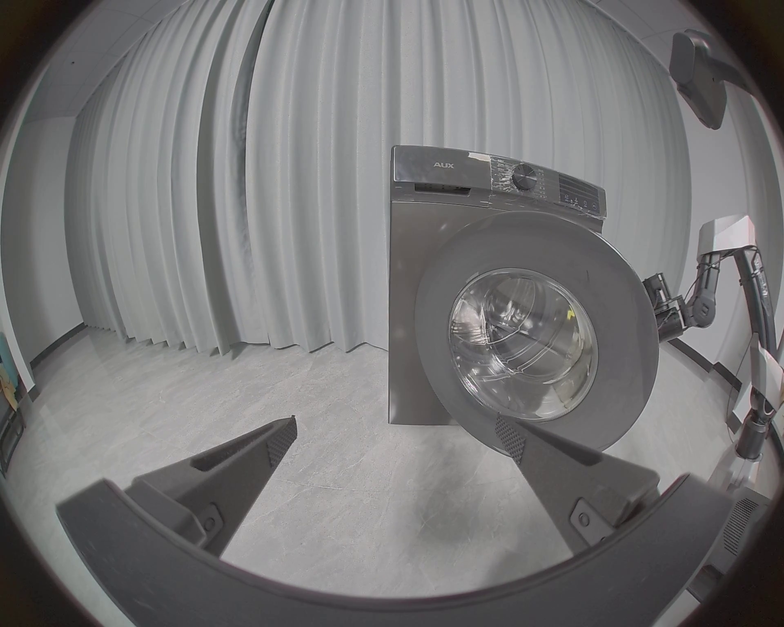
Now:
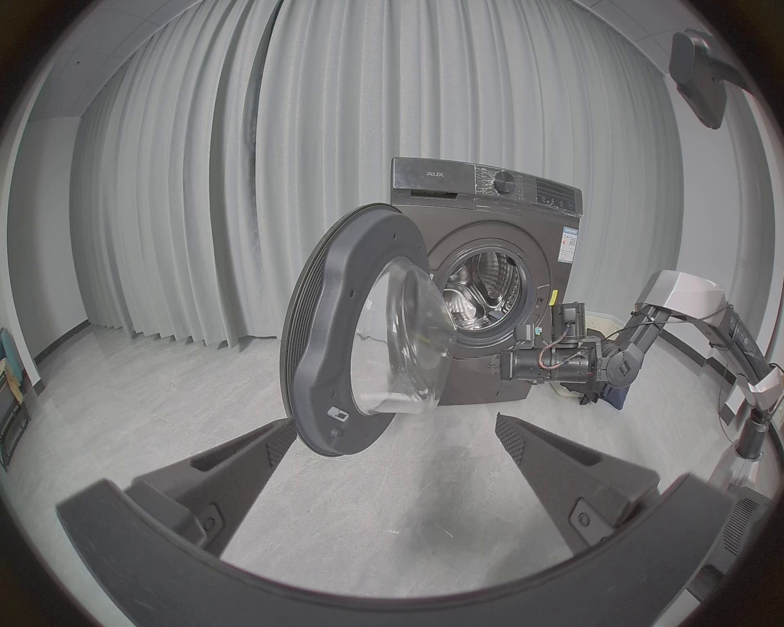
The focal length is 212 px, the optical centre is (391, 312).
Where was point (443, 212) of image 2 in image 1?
[453, 210]
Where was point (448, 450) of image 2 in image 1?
[453, 475]
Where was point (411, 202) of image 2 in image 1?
[415, 198]
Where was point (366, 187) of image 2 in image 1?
[363, 183]
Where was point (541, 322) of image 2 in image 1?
[558, 336]
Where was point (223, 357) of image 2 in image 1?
[214, 366]
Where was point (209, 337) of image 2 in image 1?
[201, 343]
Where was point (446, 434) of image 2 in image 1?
[451, 458]
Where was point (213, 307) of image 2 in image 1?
[202, 313]
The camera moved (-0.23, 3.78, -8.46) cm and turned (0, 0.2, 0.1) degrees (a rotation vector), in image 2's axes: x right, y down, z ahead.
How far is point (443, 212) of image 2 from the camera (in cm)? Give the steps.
Match in image 1: (453, 210)
Lens distortion: too large to triangulate
Depth by eye ≈ 50.6 cm
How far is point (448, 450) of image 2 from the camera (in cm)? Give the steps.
Match in image 1: (453, 475)
Lens distortion: too large to triangulate
Depth by eye ≈ 61.3 cm
